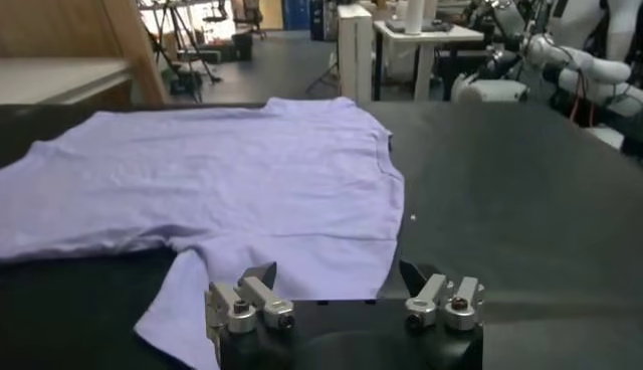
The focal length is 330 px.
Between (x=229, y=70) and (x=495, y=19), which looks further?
(x=229, y=70)

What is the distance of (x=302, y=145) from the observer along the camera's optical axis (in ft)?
1.661

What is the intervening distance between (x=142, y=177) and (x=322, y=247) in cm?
28.6

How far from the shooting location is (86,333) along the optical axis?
9.88 inches

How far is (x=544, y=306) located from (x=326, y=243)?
185 mm

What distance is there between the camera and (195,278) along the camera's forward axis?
28.0 cm

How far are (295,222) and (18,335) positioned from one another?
0.239m

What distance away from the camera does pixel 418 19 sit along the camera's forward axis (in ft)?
4.240

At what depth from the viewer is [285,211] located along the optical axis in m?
0.367

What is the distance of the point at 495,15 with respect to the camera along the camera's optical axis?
7.700ft

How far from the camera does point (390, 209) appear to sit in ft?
1.180

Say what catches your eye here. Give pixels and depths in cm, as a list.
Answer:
- shirt (231, 181): 42.6 cm

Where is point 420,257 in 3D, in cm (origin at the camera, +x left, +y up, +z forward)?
(-9.0, -6.3, 30.5)

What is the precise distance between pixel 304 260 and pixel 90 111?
2.119ft

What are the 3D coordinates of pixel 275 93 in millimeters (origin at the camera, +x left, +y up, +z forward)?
(505, 1025, 3514)

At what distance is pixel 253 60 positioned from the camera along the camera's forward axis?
482.7 cm

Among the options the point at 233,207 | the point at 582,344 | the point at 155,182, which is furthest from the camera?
the point at 155,182

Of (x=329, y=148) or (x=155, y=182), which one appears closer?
(x=155, y=182)
